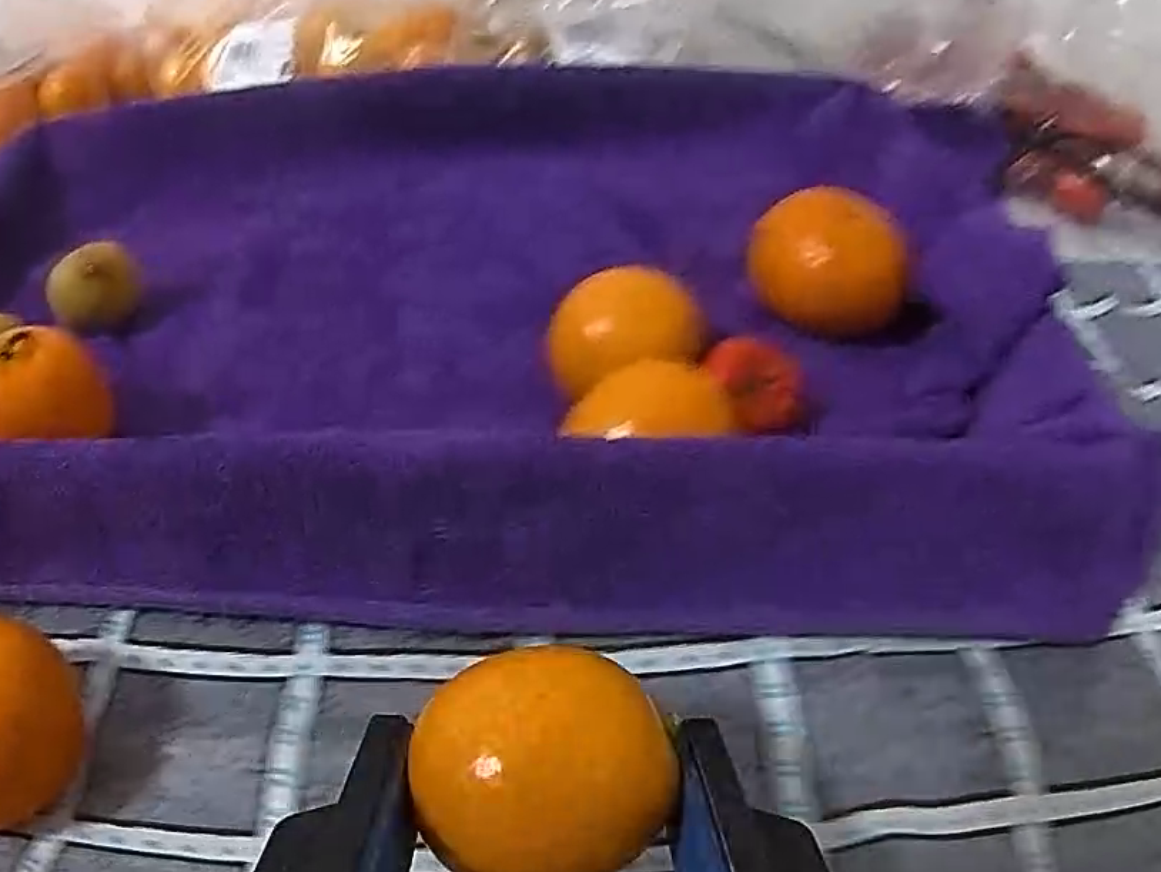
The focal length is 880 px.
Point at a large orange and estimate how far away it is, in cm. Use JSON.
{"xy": [538, 761], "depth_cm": 9.7}
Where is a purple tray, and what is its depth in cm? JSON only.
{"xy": [340, 407], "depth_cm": 20.1}
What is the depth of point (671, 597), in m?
0.152
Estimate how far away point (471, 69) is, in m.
0.284
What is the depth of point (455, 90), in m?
0.285
